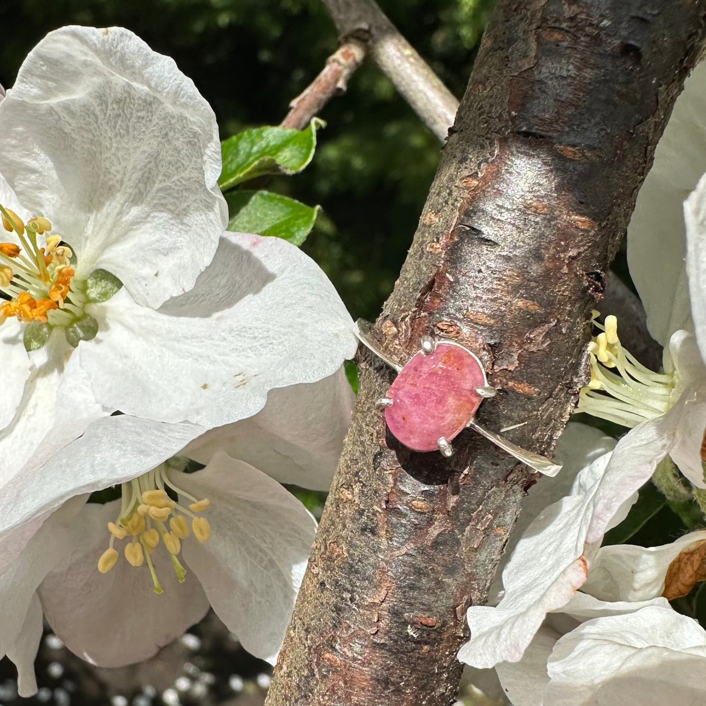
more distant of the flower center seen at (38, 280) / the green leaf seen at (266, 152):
green leaf
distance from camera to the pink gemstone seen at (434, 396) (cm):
10
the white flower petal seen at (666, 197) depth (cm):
11
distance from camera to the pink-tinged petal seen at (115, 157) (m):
0.12
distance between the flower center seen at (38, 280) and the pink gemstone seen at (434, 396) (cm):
4
